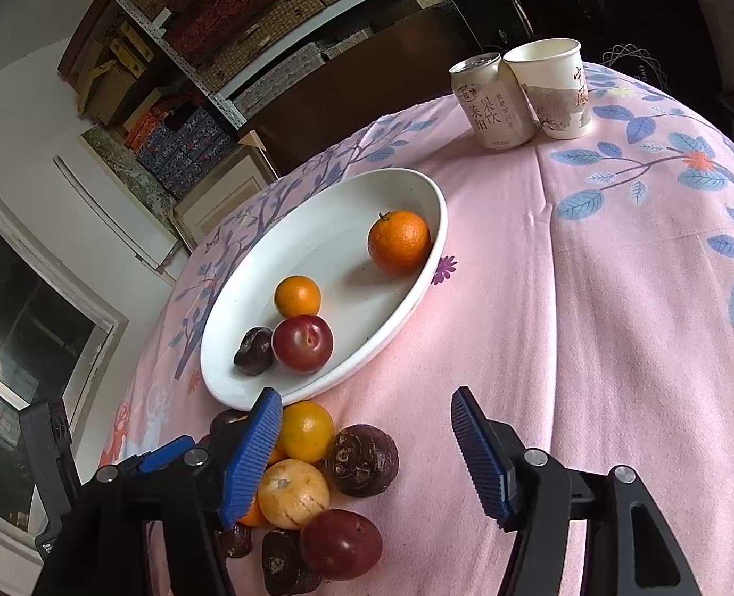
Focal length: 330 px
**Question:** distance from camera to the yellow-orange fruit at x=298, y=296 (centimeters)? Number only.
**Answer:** 24.6

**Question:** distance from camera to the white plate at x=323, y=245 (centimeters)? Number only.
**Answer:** 33.4

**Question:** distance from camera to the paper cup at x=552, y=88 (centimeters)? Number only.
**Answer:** 19.6

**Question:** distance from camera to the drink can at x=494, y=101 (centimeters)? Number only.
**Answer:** 24.0

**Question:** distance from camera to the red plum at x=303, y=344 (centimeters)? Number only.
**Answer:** 20.2

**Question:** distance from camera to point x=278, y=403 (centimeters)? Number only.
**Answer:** 11.3

